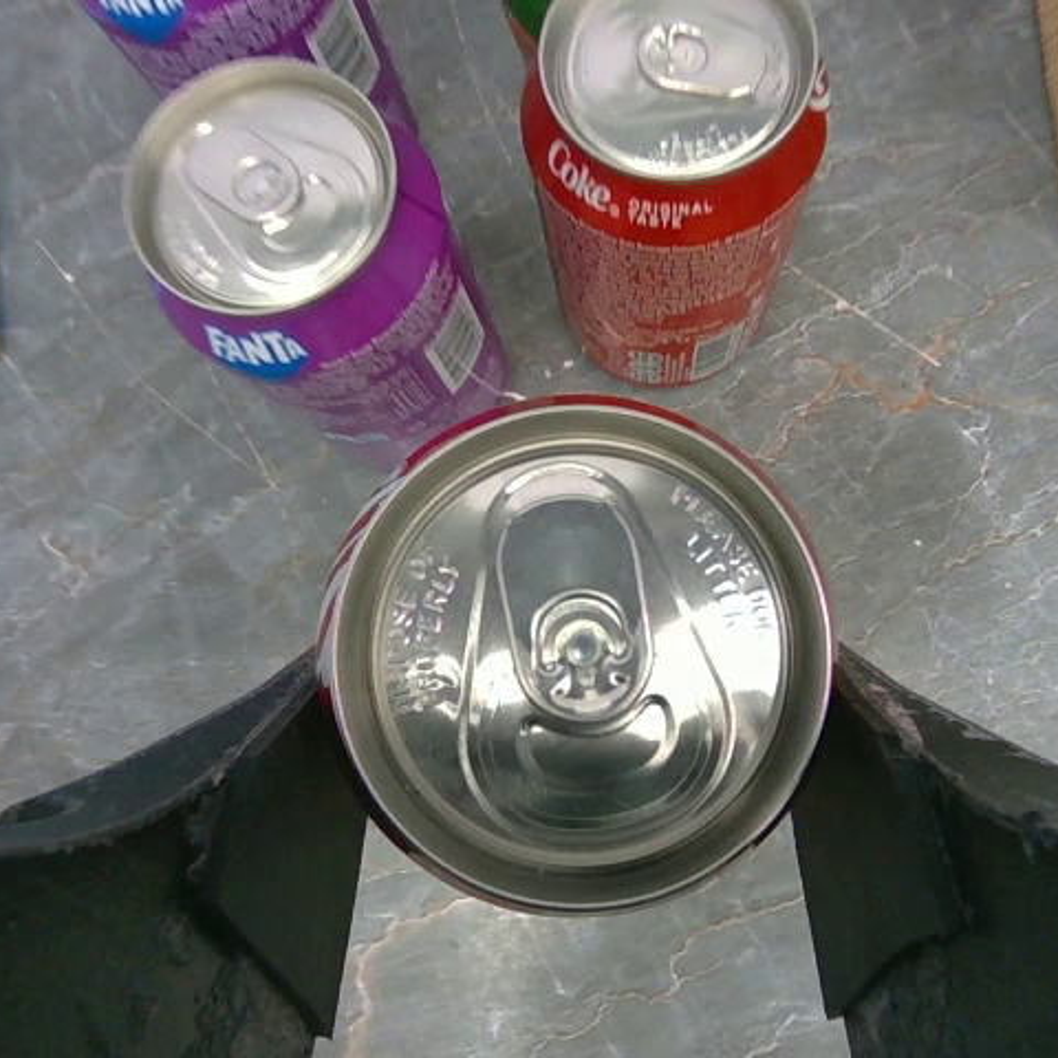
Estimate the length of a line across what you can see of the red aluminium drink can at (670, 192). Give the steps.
Actual size ≈ 5.5 cm
Edge pixels: (538, 192), (805, 192)
Apparent size = 805 - 538 = 267 px
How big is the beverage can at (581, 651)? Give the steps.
Actual size ≈ 5.6 cm
Edge pixels: (490, 413), (674, 893)
Apparent size = √((674 - 490)² + (893 - 413)²) = 514 px
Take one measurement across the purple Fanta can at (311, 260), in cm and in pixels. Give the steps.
Actual size ≈ 6.0 cm
Edge pixels: (178, 327), (442, 195)
Apparent size = √((442 - 178)² + (327 - 195)²) = 295 px
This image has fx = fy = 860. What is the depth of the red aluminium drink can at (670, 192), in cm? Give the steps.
Depth = focal length × actual size / apparent size = 860 × 5.5 / 267 = 17.7 cm
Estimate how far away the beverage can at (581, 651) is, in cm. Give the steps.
Depth = focal length × actual size / apparent size = 860 × 5.6 / 514 = 9.4 cm
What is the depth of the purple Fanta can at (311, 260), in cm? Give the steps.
Depth = focal length × actual size / apparent size = 860 × 6.0 / 295 = 17.5 cm
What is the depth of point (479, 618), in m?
0.095
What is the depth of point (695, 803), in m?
0.094
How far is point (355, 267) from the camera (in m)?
0.164
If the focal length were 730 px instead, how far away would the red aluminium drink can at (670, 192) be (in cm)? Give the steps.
Depth = focal length × actual size / apparent size = 730 × 5.5 / 267 = 15.0 cm
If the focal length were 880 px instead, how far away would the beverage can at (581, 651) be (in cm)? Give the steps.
Depth = focal length × actual size / apparent size = 880 × 5.6 / 514 = 9.6 cm
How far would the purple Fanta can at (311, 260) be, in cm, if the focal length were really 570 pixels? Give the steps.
Depth = focal length × actual size / apparent size = 570 × 6.0 / 295 = 11.6 cm
